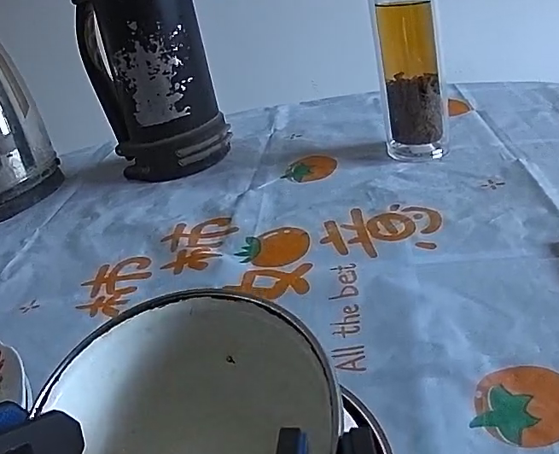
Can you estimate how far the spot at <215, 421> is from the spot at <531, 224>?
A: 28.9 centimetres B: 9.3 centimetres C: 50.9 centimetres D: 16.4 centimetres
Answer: A
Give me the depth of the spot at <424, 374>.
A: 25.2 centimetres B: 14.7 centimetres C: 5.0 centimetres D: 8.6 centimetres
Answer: A
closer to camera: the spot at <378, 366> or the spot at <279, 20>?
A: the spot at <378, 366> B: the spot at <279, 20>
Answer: A
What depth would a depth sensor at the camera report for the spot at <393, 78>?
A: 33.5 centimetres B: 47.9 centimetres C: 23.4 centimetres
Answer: B
